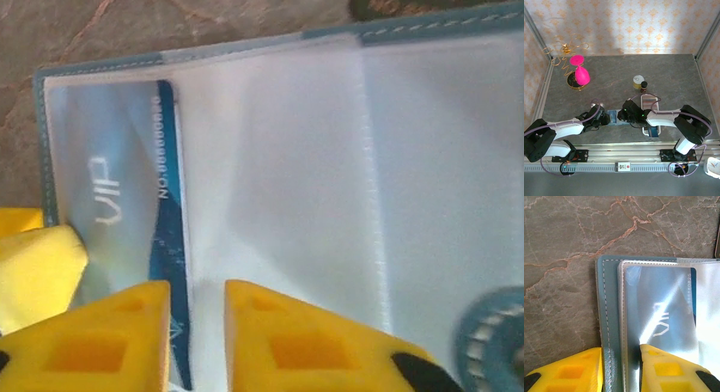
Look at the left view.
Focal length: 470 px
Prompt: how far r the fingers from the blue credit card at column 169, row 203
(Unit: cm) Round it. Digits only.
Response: 3

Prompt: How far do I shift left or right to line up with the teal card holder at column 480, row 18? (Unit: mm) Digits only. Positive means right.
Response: 51

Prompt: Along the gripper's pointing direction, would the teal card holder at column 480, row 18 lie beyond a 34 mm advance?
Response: no

